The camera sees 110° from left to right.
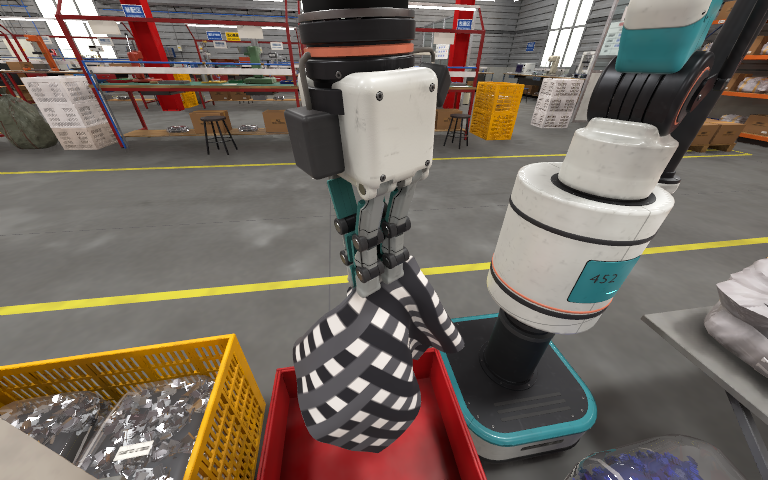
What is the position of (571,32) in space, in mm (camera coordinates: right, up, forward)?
(6147, 6803, 8914)

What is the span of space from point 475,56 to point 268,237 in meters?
13.578

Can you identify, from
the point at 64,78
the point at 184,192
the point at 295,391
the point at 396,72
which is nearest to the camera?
the point at 396,72

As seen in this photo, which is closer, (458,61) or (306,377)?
(306,377)

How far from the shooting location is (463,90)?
13.899 ft

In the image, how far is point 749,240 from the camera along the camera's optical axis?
6.853 feet

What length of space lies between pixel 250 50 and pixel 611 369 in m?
5.018

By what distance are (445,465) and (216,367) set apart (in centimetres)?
73.5

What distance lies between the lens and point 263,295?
1.520m

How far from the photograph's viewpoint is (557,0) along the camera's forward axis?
9.370m

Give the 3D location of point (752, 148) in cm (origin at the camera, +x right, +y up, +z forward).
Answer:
(611.5, 151.8, 451.2)

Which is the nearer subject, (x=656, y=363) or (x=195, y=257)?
(x=656, y=363)

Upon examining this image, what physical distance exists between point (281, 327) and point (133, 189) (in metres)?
2.590

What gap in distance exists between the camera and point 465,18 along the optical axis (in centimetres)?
675.6

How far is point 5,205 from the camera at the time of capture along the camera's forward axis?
2377 mm

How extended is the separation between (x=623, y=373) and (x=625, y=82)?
1264 millimetres

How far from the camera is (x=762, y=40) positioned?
4631mm

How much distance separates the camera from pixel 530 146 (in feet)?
14.396

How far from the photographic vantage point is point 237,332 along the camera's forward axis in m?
1.311

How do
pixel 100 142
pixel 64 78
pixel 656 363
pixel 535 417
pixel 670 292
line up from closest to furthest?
pixel 535 417 → pixel 656 363 → pixel 670 292 → pixel 64 78 → pixel 100 142

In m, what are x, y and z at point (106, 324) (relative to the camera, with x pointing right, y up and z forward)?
(-1.366, -0.416, 1.338)

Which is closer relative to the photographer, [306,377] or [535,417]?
[306,377]

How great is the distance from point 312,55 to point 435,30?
4639 mm
